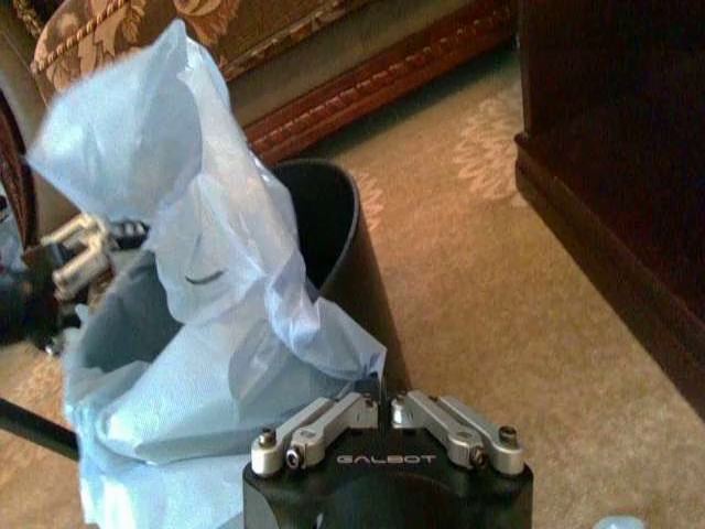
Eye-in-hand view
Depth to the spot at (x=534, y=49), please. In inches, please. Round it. 20 inches
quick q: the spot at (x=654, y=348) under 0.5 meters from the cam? Yes
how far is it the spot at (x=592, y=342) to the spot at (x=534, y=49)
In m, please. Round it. 0.31 meters
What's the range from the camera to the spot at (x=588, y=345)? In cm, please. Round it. 41 centimeters
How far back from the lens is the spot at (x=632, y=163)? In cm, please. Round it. 45 centimeters
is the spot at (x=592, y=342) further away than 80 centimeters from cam No
